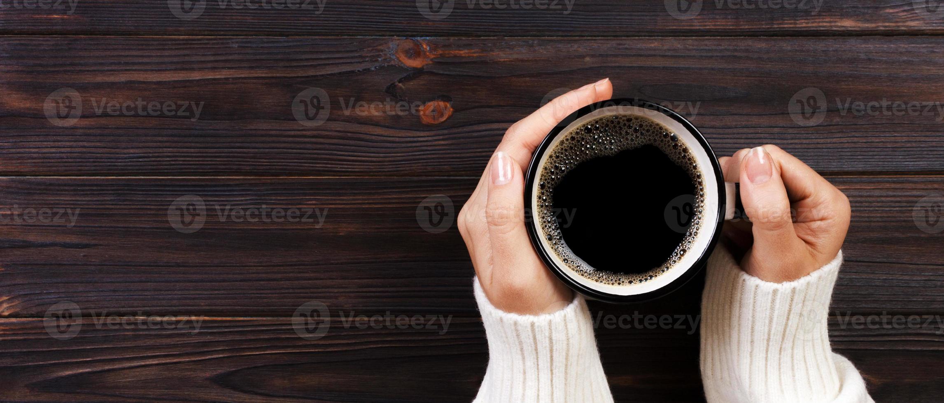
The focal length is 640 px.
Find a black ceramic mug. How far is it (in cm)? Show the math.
Location: (698, 242)
Endpoints: (527, 226), (735, 185)
Apparent span = √((735 − 527)² + (226 − 185)²) = 212 px
Actual span ≈ 9.6 cm
Distance = focal length × actual span ÷ apparent span = 640 × 9.6 ÷ 212 = 29.0 cm
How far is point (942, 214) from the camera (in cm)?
38.6
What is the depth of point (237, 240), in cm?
39.8
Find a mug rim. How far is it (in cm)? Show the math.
Location: (546, 253)
Endpoints: (598, 102), (646, 300)
Apparent span = √((646 − 598)² + (300 − 102)²) = 204 px
Actual span ≈ 9.0 cm
Distance = focal length × actual span ÷ apparent span = 640 × 9.0 ÷ 204 = 28.2 cm
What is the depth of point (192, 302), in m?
0.404
